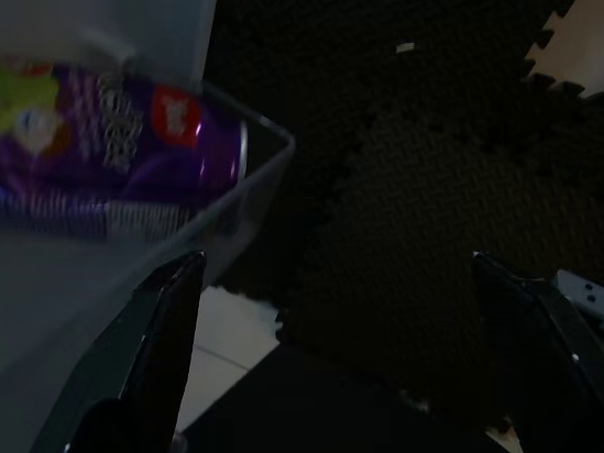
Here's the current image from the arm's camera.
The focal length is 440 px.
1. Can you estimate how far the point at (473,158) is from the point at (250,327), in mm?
563 mm
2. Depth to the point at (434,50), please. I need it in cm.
79.4 cm
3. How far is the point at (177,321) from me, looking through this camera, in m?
0.085 m
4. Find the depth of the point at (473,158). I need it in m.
0.830 m
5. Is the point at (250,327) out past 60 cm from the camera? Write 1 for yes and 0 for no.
1
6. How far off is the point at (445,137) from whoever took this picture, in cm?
82.8 cm
